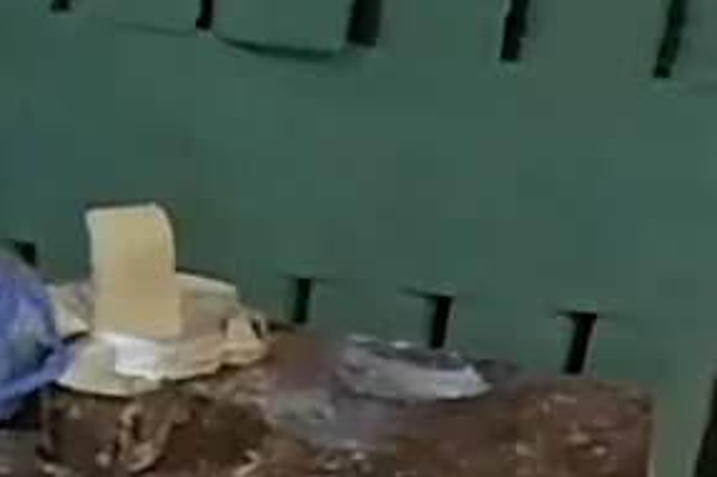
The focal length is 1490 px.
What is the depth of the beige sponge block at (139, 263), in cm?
93.5
